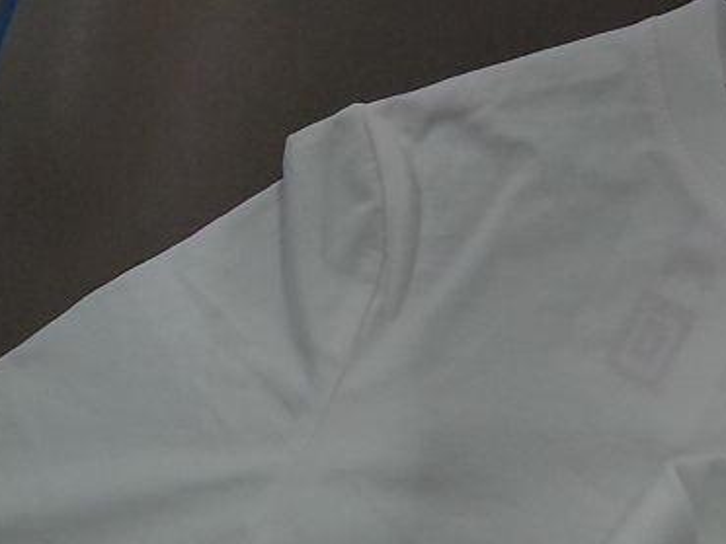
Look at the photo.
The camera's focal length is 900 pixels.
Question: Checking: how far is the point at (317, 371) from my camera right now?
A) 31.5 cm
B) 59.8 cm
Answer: A

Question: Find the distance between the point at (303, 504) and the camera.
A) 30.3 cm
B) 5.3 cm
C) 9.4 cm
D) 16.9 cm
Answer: A

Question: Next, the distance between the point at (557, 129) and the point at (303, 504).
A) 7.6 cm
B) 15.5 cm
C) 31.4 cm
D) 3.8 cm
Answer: B

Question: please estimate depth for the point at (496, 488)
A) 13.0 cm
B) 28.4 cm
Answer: B

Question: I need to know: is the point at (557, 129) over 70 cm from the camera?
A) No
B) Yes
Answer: A

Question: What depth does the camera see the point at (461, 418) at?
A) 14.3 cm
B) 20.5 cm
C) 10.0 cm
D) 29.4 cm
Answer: D

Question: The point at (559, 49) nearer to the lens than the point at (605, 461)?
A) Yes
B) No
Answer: B

